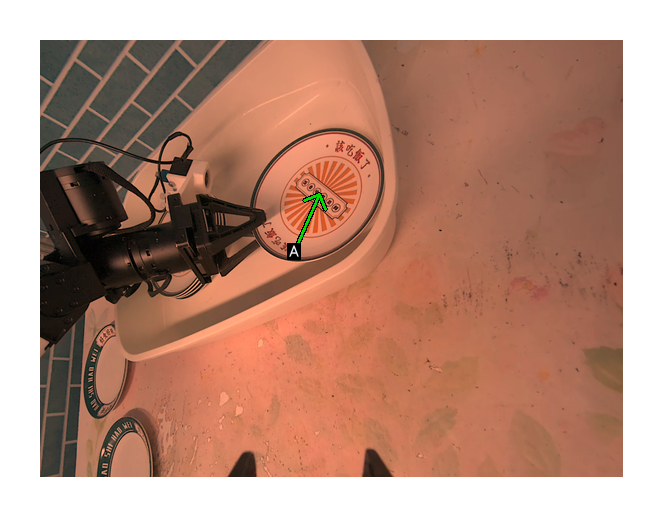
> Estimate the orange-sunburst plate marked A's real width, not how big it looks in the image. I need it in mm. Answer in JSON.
{"value_mm": 180}
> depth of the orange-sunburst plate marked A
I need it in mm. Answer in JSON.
{"value_mm": 376}
